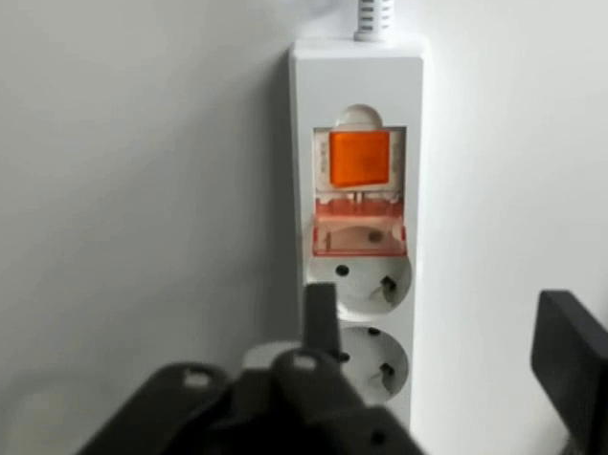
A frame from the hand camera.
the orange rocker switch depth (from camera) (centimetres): 25
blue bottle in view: no
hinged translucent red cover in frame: yes
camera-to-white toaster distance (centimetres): not in this picture
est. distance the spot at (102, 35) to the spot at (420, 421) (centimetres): 23
